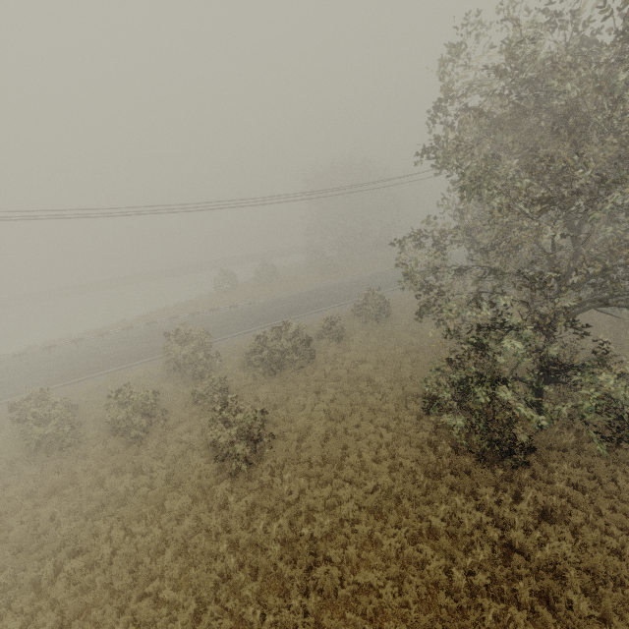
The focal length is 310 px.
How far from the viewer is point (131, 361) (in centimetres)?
2425

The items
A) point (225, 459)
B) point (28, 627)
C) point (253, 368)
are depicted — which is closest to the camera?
point (28, 627)

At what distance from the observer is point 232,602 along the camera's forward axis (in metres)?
8.84

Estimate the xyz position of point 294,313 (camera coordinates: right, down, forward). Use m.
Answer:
(-1.95, -0.14, 30.45)

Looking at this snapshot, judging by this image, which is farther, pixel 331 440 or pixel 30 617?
pixel 331 440

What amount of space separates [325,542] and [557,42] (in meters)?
15.8

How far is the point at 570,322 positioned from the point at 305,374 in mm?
14252

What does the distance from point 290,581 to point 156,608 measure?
400 cm

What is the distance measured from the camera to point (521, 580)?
8.88 meters

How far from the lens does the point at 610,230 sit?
10375mm

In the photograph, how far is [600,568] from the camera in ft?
28.1

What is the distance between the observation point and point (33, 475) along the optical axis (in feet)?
47.3

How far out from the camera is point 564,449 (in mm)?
12852

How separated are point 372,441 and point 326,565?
5.27 meters

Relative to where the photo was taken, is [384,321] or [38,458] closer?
[38,458]

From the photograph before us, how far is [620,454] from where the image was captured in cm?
1200

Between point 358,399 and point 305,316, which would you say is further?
point 305,316

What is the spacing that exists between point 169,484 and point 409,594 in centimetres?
996

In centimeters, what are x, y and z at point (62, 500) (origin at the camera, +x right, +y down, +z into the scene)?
(-1037, 766, 1294)

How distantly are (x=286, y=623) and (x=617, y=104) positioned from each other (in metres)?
14.7

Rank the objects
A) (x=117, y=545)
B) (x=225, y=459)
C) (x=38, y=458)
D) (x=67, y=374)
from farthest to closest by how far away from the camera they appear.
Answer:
(x=67, y=374), (x=38, y=458), (x=225, y=459), (x=117, y=545)

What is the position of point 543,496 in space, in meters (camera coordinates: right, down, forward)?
(7.61, 6.05, 10.43)
